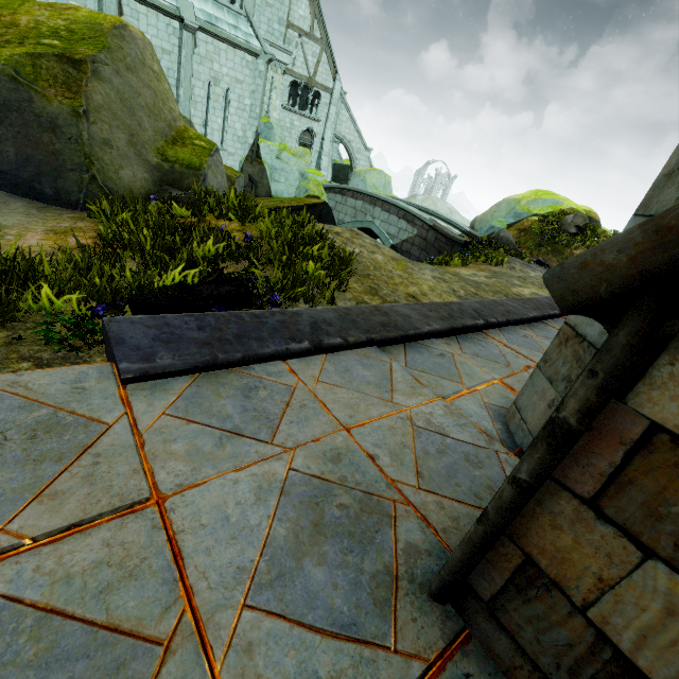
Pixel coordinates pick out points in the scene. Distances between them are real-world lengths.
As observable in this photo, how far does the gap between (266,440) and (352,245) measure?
5104 millimetres

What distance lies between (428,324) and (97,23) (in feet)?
31.1

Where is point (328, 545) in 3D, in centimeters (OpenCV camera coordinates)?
(-5, 92, 151)

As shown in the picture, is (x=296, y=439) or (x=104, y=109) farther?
(x=104, y=109)

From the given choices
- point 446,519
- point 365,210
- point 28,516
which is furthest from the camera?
point 365,210

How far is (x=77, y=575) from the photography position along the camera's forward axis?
1.19m

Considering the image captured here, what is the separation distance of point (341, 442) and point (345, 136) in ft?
105

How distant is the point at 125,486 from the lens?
58.5 inches

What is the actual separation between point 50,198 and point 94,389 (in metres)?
5.74

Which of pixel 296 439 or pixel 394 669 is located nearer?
pixel 394 669

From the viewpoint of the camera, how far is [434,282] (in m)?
6.62

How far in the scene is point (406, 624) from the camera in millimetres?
1325

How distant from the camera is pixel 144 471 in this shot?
1581 mm

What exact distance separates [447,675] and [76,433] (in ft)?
6.16

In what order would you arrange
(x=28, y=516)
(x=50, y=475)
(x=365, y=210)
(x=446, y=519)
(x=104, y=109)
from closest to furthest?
(x=28, y=516) < (x=50, y=475) < (x=446, y=519) < (x=104, y=109) < (x=365, y=210)

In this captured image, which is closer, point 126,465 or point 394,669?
point 394,669

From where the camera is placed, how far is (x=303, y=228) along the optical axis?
5.64m

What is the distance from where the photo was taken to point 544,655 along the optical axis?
1.15 m

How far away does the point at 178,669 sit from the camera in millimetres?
1063

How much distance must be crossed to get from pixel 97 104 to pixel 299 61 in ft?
75.9

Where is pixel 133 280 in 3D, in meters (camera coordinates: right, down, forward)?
(-2.11, -0.60, 3.47)

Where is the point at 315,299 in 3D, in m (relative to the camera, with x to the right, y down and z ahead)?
(-0.29, -0.48, 4.10)

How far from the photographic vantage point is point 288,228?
5.12 metres
